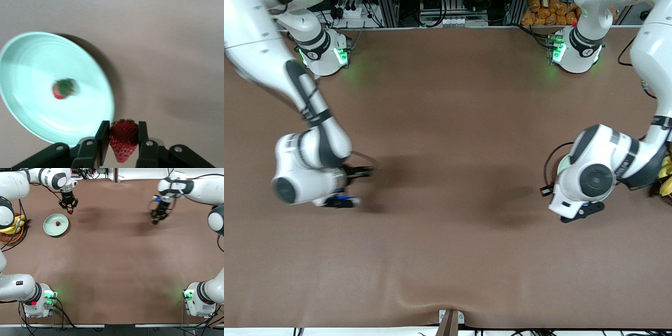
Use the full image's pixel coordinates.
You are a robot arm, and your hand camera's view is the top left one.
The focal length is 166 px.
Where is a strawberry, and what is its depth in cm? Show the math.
Location: (123, 139)
Edge pixels: (123, 119), (123, 162)
Size in the image = 162 − 119 = 43 px
True size ≈ 3.8 cm
Depth = focal length × true size ÷ size in the image = 166 × 3.8 ÷ 43 = 14.7 cm
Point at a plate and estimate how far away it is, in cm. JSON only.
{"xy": [22, 111], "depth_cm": 29.4}
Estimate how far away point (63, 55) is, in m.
0.251
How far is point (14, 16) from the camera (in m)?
0.250
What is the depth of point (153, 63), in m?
0.234
